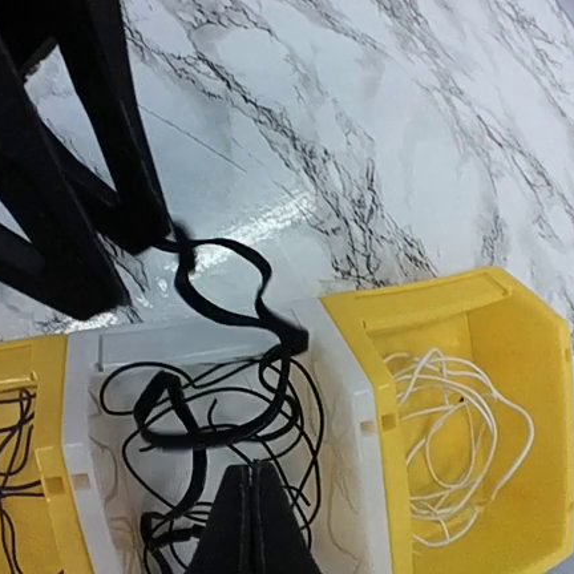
Operator: The yellow bin at (397, 320) sits on which side of the fingers, left or right?
Robot: The yellow bin at (397, 320) is positioned to the gripper's right.
Operator: Measured only along the gripper's pointing direction, how far away from the fingertips is the yellow bin at (397, 320) (inches)?
Robot: The forward distance from the fingertips along the approach axis to the yellow bin at (397, 320) is 4.5 in.
